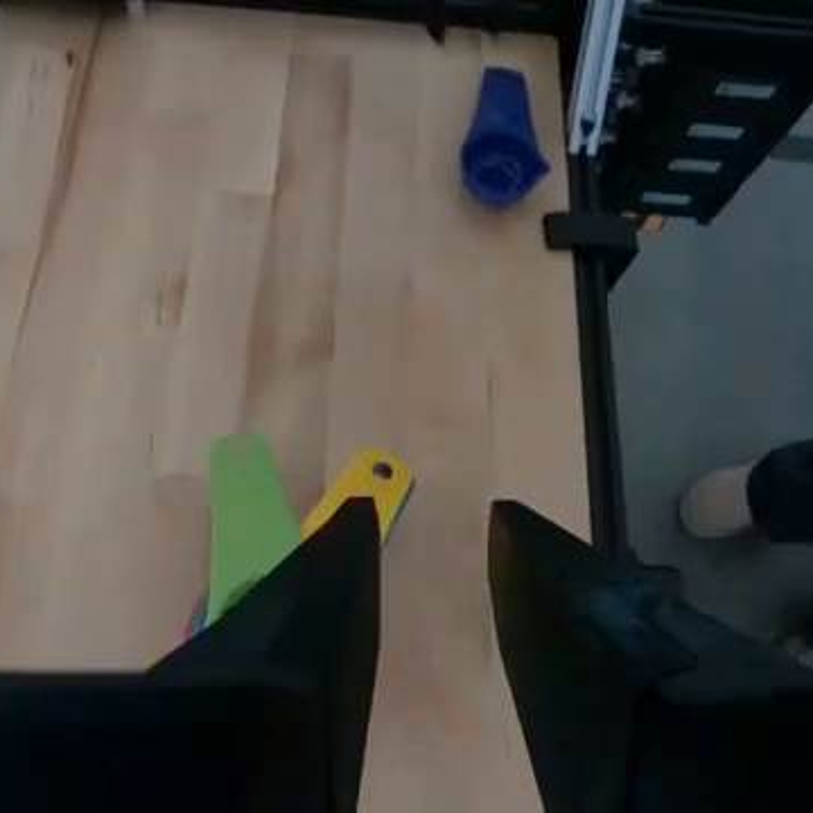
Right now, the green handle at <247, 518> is 23.3 cm from the gripper tips.
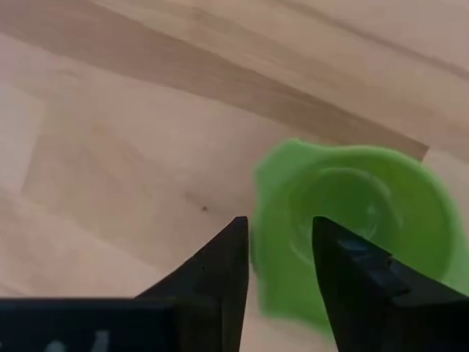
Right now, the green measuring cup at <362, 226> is 3.8 cm from the gripper tips.
